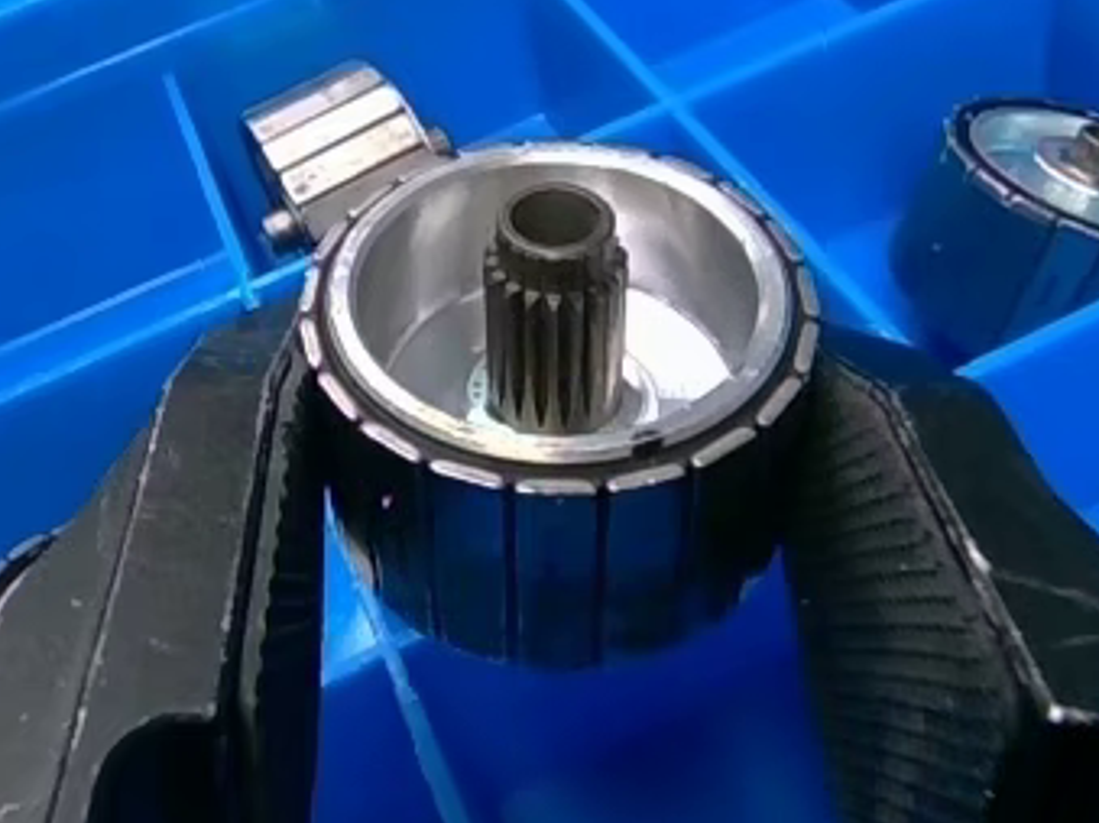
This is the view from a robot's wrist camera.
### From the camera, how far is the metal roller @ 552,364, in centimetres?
Approximately 8.1 cm.

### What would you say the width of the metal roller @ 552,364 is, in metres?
Around 0.032 m, I'd say.

